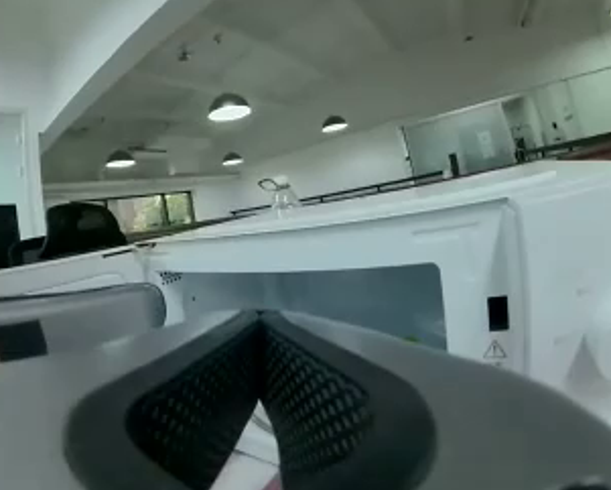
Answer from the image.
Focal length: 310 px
[request] How far is point (100, 240) away from point (86, 226) in cm?
[reply] Around 8.1 centimeters, point to point.
[request] If I'm looking through this camera, how far away is point (100, 240) in cm?
[reply] Point (100, 240) sits about 100.1 centimeters away.
[request] Along the viewing direction, how far away is point (51, 118) in cm?
[reply] 214.4 centimeters.
[request] Find the real distance, not the image one, between point (346, 253) and point (197, 295). Use cm.
[reply] 23.9 centimeters or so.
